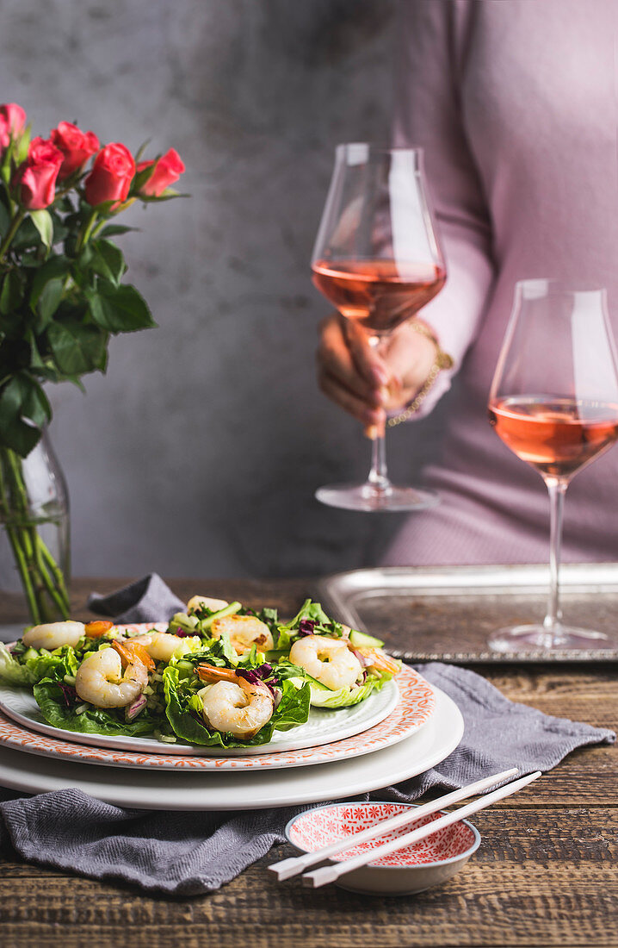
the small bowl with red pattern at (395, 864) size along longest axis: 9.0 cm.
